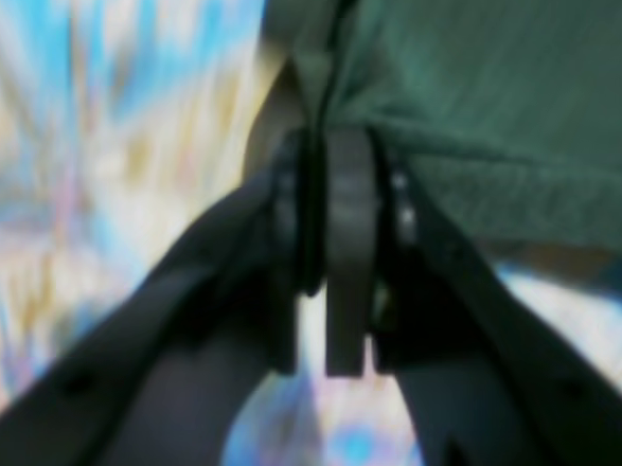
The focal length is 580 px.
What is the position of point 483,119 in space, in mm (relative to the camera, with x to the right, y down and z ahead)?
(53, -35, 173)

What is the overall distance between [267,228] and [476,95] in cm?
10.7

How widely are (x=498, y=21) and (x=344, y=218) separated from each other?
0.365ft

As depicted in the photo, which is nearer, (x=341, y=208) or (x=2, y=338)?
(x=341, y=208)

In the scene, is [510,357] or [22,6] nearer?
[510,357]

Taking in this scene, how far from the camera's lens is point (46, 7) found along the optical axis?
177 millimetres

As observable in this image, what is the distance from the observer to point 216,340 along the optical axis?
0.082m

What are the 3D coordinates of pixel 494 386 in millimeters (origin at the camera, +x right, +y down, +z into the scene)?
(21, 17, 66)

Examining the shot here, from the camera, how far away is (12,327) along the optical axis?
181 millimetres

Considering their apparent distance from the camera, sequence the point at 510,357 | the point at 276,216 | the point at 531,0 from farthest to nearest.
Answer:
the point at 531,0 → the point at 276,216 → the point at 510,357

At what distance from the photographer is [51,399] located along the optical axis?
0.205ft

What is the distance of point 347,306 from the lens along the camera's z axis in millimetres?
98

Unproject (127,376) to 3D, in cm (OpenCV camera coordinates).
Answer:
(-2.0, 1.6, 6.5)

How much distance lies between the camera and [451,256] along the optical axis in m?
0.083

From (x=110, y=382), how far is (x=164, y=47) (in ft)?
0.460

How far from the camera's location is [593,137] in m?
0.175

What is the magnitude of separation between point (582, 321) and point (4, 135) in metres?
0.192

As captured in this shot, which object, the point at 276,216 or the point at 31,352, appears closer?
the point at 276,216

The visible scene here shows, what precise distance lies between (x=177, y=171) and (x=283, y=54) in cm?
5.0

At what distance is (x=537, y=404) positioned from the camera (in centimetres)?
6.0

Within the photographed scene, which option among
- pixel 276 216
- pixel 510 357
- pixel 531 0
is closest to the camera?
pixel 510 357

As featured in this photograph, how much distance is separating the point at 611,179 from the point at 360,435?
0.113 m

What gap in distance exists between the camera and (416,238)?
0.086 metres
